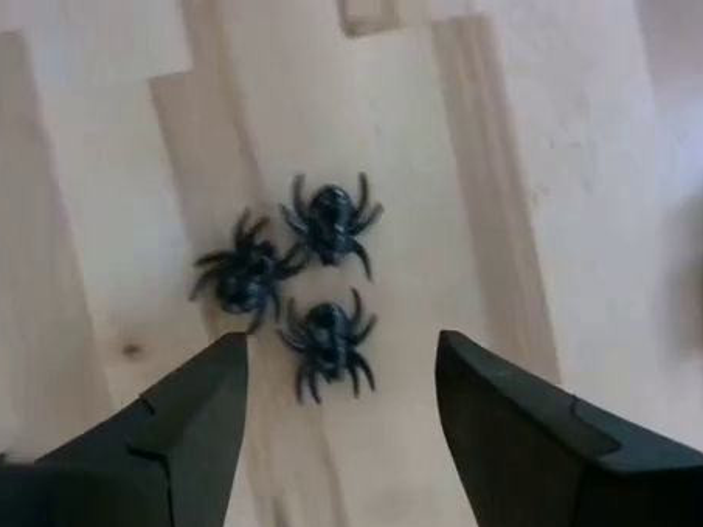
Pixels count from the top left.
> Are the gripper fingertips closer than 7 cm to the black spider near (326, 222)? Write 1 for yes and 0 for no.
1
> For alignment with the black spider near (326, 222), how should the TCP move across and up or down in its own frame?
0.4 cm to the left / 2.1 cm up
